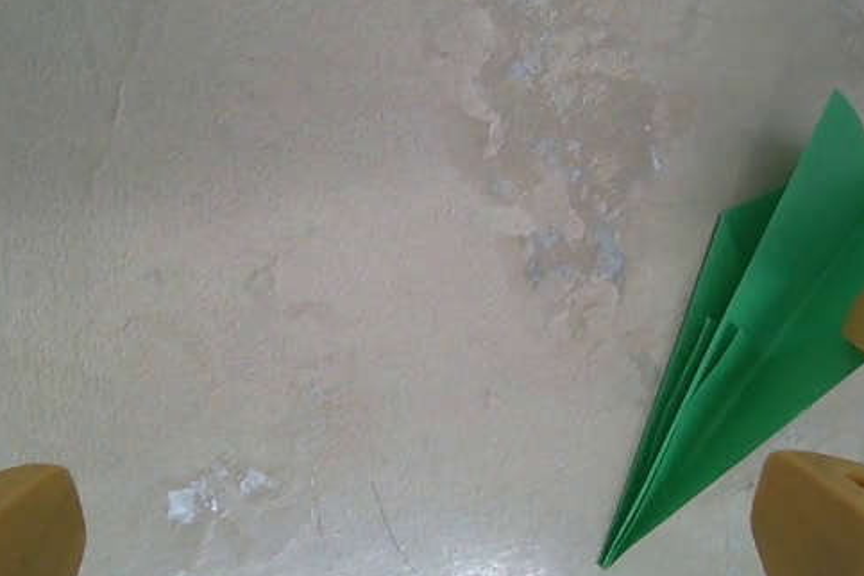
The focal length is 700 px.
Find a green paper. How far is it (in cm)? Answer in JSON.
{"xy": [762, 349], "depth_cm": 27.0}
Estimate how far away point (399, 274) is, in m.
0.21
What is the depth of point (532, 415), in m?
0.23
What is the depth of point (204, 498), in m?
0.19
